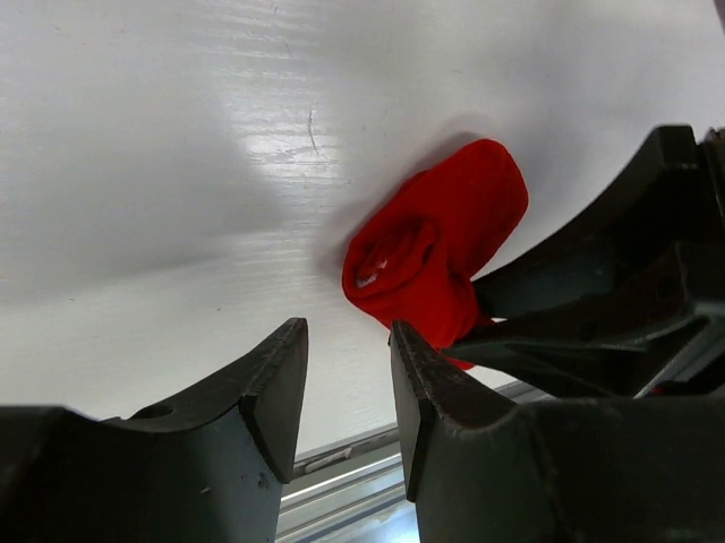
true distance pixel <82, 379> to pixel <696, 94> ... 14.0 in.
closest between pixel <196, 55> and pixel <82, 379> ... Pixel <196, 55>.
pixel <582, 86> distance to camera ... 8.4 in.
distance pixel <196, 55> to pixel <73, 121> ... 1.5 in.
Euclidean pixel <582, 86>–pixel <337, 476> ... 10.6 in.
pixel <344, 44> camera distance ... 5.8 in.
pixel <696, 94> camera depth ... 10.5 in.
